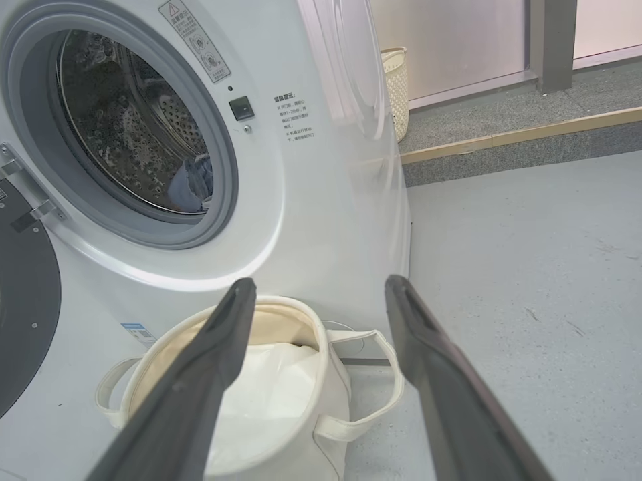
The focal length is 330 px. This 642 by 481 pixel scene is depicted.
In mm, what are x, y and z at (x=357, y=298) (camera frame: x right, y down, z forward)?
(54, 88, 501)

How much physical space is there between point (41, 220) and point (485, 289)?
32.93 inches

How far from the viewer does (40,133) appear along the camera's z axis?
1.543ft

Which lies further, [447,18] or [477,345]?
[447,18]

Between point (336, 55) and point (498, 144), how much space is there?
77.9 cm

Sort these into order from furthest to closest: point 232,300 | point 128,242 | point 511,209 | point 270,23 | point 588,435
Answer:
point 511,209, point 128,242, point 588,435, point 270,23, point 232,300

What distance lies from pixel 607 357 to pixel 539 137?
0.65m

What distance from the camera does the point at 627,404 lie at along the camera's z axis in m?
0.45

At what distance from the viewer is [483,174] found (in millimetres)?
1019

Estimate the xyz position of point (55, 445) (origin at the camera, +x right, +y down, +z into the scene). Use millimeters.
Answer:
(-597, 462, 713)

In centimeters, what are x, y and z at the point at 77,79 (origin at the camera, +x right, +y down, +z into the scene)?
(-41.0, -27.1, 53.8)

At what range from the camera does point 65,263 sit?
25.22 inches

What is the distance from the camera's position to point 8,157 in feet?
1.58

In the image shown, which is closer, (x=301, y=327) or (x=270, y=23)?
(x=270, y=23)

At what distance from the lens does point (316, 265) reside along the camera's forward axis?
18.69 inches

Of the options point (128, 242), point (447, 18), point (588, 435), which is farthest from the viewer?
point (447, 18)

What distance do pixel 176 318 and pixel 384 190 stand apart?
479mm

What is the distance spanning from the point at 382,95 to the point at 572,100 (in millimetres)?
725

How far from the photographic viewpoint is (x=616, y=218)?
2.364 ft

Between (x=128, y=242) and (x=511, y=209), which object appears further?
(x=511, y=209)

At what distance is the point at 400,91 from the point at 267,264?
765 mm

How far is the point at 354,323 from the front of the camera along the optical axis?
1.778ft

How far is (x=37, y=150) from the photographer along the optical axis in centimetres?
47.2
